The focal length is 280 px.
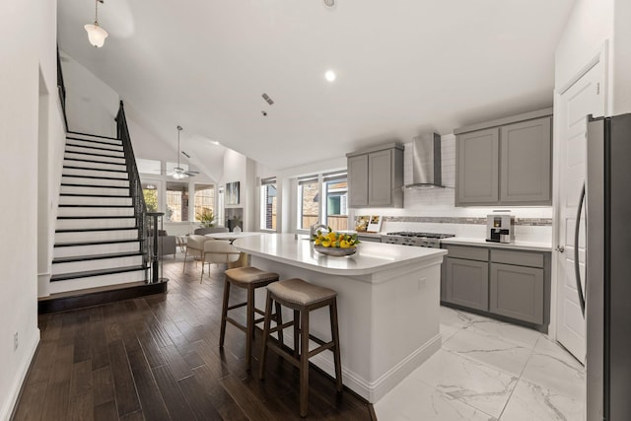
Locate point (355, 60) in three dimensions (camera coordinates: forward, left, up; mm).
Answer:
(3258, -470, 1763)

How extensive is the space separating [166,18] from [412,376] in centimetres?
496

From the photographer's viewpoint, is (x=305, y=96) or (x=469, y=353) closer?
(x=469, y=353)

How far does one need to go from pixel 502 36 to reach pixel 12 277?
4.27 metres

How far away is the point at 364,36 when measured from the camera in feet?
9.65

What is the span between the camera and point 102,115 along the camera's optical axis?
24.6 ft

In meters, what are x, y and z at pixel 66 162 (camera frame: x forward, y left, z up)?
(5.18, 4.66, 0.90)

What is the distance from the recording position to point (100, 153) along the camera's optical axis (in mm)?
5840

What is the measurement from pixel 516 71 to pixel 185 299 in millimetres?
4715

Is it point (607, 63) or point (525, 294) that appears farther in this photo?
point (525, 294)

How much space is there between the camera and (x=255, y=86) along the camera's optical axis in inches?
169

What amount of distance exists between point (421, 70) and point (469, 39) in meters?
0.55

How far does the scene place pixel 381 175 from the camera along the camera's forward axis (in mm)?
4488

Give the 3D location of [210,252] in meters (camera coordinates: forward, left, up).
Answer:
(4.63, 1.76, -0.71)

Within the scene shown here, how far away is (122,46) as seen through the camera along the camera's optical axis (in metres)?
4.86

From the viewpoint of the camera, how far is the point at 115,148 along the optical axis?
6297 millimetres

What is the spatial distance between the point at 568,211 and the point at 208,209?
9.67m

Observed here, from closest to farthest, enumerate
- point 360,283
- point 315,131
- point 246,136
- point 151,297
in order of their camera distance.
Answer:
point 360,283 < point 151,297 < point 315,131 < point 246,136

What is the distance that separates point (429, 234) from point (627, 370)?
306 cm

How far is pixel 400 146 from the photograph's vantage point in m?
4.43

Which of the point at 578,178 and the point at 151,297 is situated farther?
the point at 151,297

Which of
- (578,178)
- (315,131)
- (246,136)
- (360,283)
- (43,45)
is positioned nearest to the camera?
(360,283)

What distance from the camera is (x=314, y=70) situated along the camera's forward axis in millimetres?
3611
